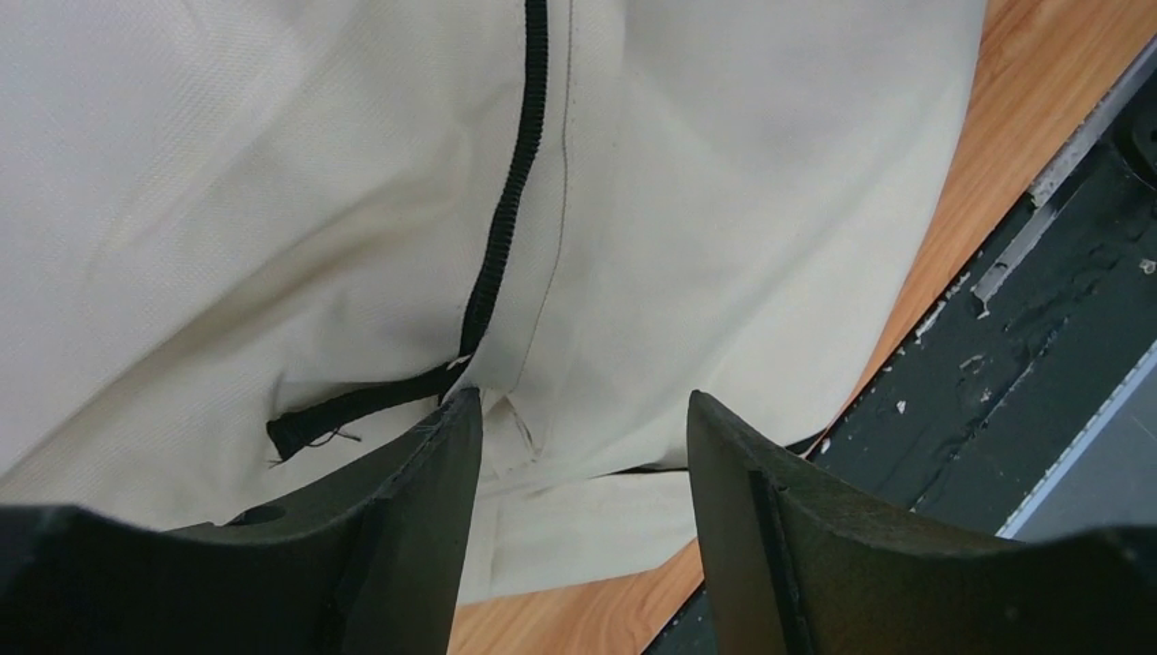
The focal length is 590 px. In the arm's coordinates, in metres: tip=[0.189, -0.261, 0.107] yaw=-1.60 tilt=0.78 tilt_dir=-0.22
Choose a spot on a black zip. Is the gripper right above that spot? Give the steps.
Black zip: pixel (315, 422)
Where the gripper would land: (563, 374)
Error right in the picture ≈ -0.065 m
Error up in the picture ≈ -0.004 m
Picture right, in the arm's axes = (cos(yaw), sin(yaw)) = (cos(-1.60), sin(-1.60)) = (-0.029, -1.000)
Picture up, in the arm's axes = (-sin(yaw), cos(yaw)) = (1.000, -0.029)
Move = error right × picture right + error up × picture up = -0.065 × (-0.029, -1.000) + (-0.004) × (1.000, -0.029) = (-0.002, 0.065) m
Target = tip + move = (0.189, -0.261) + (-0.002, 0.065) = (0.187, -0.196) m
Length of the move = √((-0.002)² + 0.065²) = 0.065 m
Lined up (within 0.02 m)? 0.065 ≥ 0.02, so no
